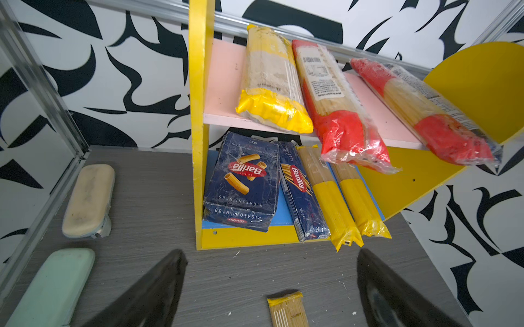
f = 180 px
The estimated length of the beige case near (89, 198) is 17.6 centimetres.
The beige case near (89, 198) appears at a camera distance of 43.7 centimetres.
The distance separating the green case near (54, 285) and the beige case near (89, 198) is roughly 16.6 centimetres.
The camera sees the green case near (54, 285) at a depth of 33.6 centimetres.
